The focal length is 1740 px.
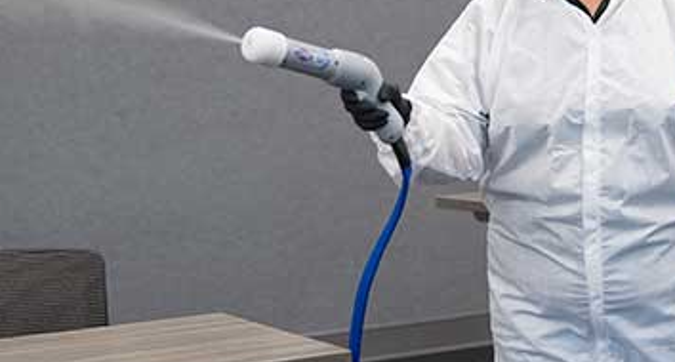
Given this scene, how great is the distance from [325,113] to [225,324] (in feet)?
10.3

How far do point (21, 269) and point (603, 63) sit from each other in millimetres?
1311

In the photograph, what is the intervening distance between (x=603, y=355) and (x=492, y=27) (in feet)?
1.97

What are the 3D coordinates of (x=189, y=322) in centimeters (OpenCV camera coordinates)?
(-29, 28, 346)

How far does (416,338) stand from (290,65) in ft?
14.3

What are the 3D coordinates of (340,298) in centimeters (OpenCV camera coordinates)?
(1, 44, 659)

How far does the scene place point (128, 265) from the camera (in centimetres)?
620

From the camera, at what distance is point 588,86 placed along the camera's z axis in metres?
2.95

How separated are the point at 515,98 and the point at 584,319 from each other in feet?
1.31

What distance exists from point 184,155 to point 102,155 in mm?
317

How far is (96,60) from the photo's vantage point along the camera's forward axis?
6.09 metres

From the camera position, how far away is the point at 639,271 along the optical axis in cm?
297

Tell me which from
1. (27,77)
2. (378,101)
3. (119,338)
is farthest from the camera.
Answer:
(27,77)

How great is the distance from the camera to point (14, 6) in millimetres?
5951

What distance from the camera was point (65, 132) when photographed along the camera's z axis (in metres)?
6.05

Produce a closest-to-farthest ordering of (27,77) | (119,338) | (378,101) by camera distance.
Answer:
(378,101) → (119,338) → (27,77)

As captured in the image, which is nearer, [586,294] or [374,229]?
[586,294]

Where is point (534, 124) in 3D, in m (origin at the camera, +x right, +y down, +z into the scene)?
(0.34, -0.10, 2.98)

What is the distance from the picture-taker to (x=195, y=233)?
20.8 feet

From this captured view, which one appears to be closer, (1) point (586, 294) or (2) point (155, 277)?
(1) point (586, 294)

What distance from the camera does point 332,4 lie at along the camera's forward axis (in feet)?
21.3

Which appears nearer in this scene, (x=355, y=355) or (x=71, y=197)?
(x=355, y=355)

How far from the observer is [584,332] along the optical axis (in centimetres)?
300
